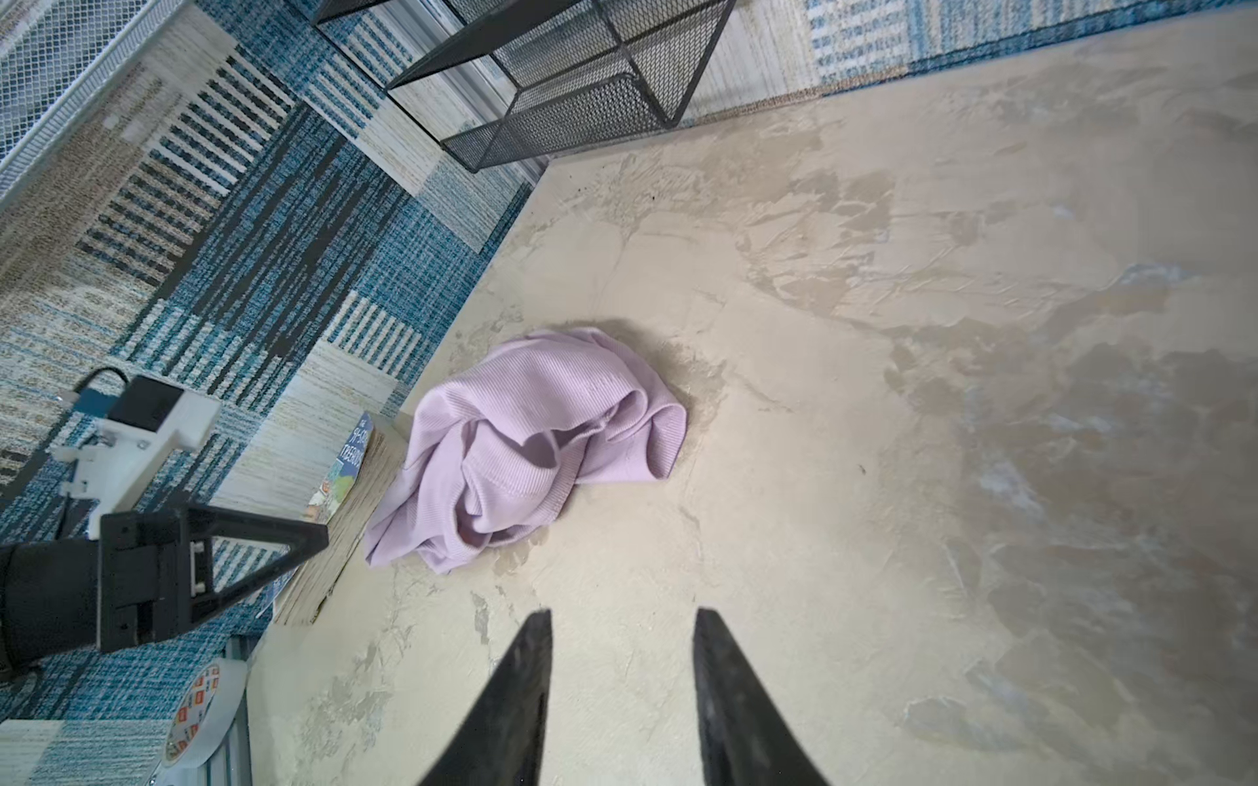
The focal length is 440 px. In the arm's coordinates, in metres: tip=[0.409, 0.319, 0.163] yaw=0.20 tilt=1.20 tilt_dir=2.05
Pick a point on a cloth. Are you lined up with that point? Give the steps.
Cloth: pixel (530, 442)
Spot straight below the gripper: (811, 688)
Gap right in the image ≈ -0.128 m
Gap up in the image ≈ 0.129 m
Image right, in the arm's axes = (cos(yaw), sin(yaw)) = (cos(0.20), sin(0.20)) = (0.980, 0.199)
Image up, in the arm's axes = (-sin(yaw), cos(yaw)) = (-0.199, 0.980)
Move = gap right × image right + gap up × image up = -0.128 × (0.980, 0.199) + 0.129 × (-0.199, 0.980) = (-0.151, 0.101) m
Target = tip + move = (0.409, 0.319) + (-0.151, 0.101) = (0.258, 0.420) m
Distance to move = √((-0.151)² + 0.101²) = 0.182 m
Lined up (within 0.02 m)? 0.182 ≥ 0.02, so no
